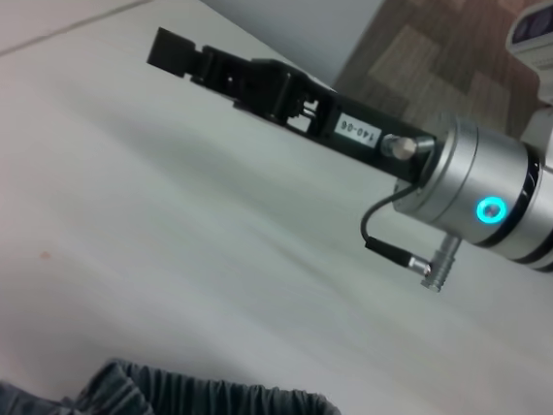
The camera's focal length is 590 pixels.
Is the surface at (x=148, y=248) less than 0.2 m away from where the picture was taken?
no
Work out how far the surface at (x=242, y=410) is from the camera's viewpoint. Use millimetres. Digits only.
290
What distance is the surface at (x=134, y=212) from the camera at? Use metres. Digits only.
0.384
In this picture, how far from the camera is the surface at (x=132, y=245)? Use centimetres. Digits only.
36.4
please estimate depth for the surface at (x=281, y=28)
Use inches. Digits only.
25.7
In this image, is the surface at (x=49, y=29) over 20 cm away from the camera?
yes
